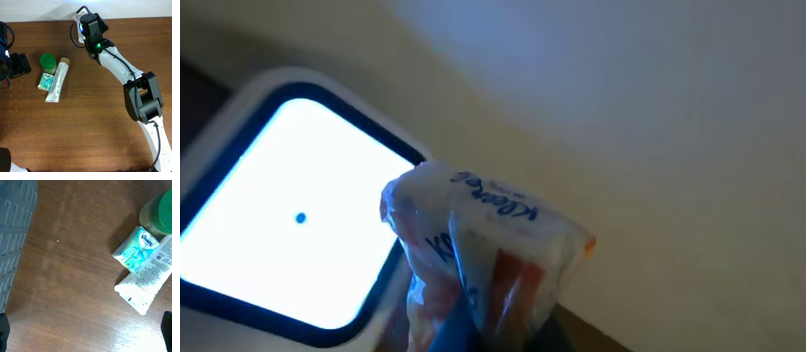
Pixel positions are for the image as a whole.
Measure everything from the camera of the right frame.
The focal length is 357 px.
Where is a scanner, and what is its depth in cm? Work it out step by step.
Location: (272, 219)
Edges: (251, 325), (327, 78)
Size in pixels = √((327 − 251)² + (325 − 78)²) = 258 px
Actual size ≈ 9.8 cm
Depth = focal length × actual size ÷ size in pixels = 357 × 9.8 ÷ 258 = 13.6 cm
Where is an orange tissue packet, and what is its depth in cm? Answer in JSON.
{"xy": [479, 251], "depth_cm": 7.6}
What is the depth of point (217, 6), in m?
0.184
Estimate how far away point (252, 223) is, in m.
0.124
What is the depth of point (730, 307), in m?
0.285
